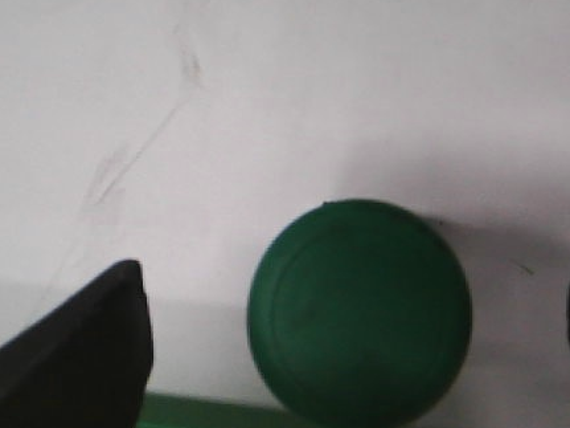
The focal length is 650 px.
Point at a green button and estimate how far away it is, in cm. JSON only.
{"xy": [360, 306], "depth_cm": 10.2}
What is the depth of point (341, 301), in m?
0.103
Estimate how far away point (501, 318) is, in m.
0.174
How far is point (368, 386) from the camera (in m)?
0.100
